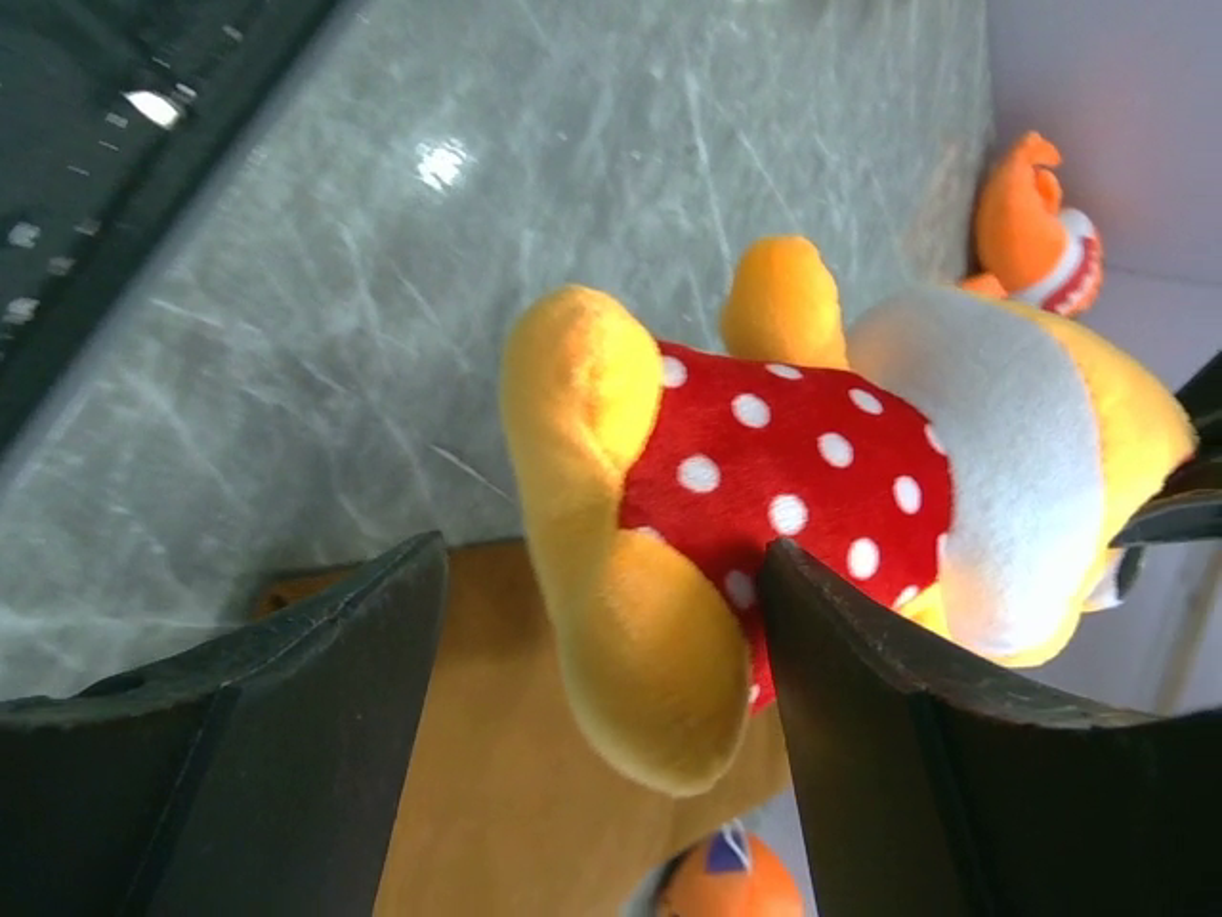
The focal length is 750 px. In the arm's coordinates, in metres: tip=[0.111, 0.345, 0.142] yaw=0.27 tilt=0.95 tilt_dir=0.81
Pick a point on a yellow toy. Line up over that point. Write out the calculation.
Yellow toy: at (957, 449)
Where the gripper would land: (598, 547)
Gap right in the picture ≈ 0.077 m
Gap up in the picture ≈ 0.007 m
Picture right, in the arm's axes = (cos(yaw), sin(yaw)) = (cos(0.27), sin(0.27)) = (0.964, 0.267)
Picture up, in the arm's axes = (-sin(yaw), cos(yaw)) = (-0.267, 0.964)
Move = gap right × picture right + gap up × picture up = 0.077 × (0.964, 0.267) + 0.007 × (-0.267, 0.964) = (0.072, 0.027) m
Goal = tip + move = (0.111, 0.345) + (0.072, 0.027) = (0.183, 0.372) m
Length of the move = √(0.072² + 0.027²) = 0.077 m
Lined up to begin with (within 0.02 m)? 0.077 ≥ 0.02, so no
